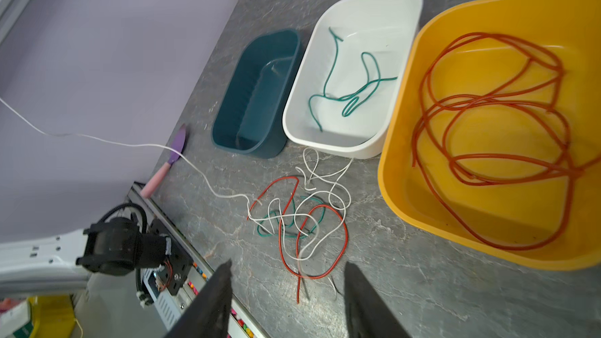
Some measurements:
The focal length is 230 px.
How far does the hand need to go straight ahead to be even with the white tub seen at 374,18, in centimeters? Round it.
36 centimeters.
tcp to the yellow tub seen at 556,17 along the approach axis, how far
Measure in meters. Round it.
0.19 meters.
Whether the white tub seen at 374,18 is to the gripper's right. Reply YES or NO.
YES.
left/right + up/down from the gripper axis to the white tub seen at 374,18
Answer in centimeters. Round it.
Right by 15 centimeters / up by 10 centimeters.
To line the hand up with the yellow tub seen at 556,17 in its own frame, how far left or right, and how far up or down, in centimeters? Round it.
Right by 27 centimeters / up by 9 centimeters.
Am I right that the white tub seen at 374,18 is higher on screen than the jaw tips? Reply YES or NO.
YES.
